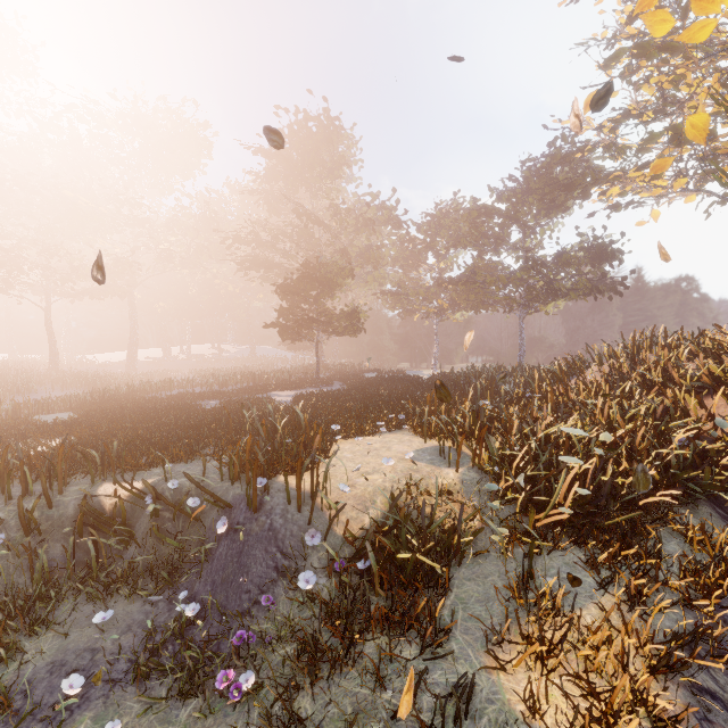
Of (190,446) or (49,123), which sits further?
(49,123)

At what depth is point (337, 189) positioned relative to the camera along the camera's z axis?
1510 inches

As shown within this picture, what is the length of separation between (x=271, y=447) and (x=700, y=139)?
12.3 metres

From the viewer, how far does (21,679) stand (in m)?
4.33

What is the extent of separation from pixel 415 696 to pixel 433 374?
88.8 feet

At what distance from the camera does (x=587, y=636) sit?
399 cm

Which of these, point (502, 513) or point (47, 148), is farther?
point (47, 148)

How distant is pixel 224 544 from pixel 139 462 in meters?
4.09

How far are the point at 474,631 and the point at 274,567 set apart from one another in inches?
109

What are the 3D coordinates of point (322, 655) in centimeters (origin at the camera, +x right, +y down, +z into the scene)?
(-44, 308, 384)

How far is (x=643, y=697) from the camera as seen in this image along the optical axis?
130 inches

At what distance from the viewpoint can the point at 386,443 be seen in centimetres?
1007

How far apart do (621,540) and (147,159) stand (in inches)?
2328

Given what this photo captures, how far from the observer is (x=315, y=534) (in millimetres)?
5484

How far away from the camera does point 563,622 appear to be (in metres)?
4.20

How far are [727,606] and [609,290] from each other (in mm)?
33081

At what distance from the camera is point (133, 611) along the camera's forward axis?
544 cm

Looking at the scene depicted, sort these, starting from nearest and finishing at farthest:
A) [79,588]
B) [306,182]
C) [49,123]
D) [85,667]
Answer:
[85,667] → [79,588] → [306,182] → [49,123]

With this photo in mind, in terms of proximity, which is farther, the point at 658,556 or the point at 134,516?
the point at 134,516

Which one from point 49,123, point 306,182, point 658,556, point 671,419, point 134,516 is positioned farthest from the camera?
point 49,123

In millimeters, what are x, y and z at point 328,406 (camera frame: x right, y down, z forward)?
(-1414, 1684, 14367)

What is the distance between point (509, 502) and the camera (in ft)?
22.4

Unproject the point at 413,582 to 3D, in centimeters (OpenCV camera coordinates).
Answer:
(68, 303, 504)
